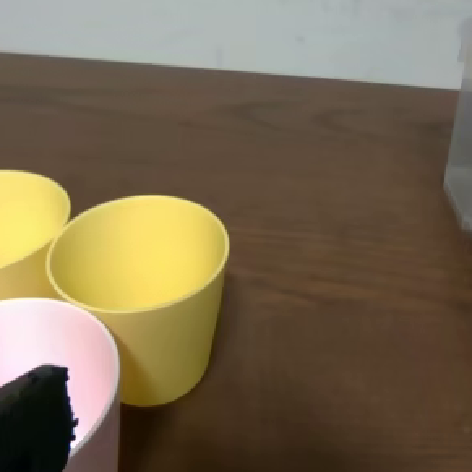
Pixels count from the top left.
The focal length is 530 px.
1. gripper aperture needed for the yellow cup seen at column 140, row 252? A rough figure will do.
0.06 m
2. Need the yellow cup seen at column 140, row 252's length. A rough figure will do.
0.10 m
